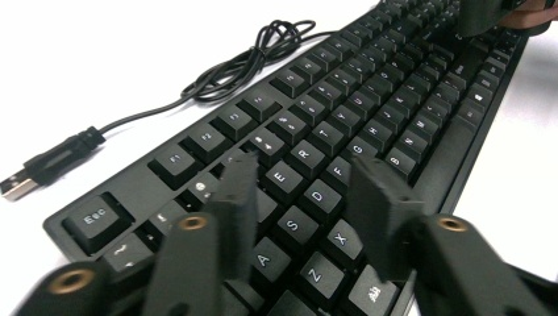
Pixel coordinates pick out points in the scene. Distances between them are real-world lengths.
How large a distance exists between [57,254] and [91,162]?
0.047 meters

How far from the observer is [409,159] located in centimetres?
15.0

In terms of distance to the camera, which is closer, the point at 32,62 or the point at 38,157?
the point at 38,157

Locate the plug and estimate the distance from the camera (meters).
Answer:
(16,184), 0.125 meters

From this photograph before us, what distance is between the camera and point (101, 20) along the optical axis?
0.712 feet

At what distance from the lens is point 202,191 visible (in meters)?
0.120

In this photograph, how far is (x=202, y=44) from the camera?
21.7cm

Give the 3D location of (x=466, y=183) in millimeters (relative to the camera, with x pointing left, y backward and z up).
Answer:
(-112, -168, -16)

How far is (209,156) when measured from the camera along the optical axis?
0.434 ft

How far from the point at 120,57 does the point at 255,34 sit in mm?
105

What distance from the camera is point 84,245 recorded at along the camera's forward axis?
10.4cm

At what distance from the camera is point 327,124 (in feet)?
0.506

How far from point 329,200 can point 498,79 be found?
187mm

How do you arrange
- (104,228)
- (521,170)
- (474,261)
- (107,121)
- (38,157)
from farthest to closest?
(521,170) → (107,121) → (38,157) → (104,228) → (474,261)

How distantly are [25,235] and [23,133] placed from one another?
6.0 centimetres

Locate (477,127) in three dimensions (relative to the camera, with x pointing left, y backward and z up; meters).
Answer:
(-0.126, -0.179, 0.019)

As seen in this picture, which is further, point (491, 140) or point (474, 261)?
point (491, 140)

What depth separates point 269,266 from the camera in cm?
10.7
